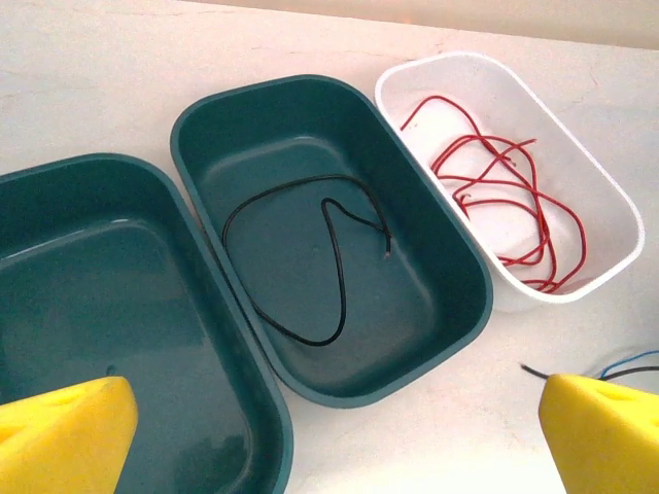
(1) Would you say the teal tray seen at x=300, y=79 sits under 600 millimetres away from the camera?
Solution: Yes
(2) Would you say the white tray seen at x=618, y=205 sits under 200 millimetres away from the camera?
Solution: No
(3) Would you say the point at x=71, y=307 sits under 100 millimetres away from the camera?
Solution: No
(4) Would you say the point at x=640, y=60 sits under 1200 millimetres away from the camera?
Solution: Yes
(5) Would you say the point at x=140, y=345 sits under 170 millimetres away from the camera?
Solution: No
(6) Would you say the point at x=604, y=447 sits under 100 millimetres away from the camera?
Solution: Yes
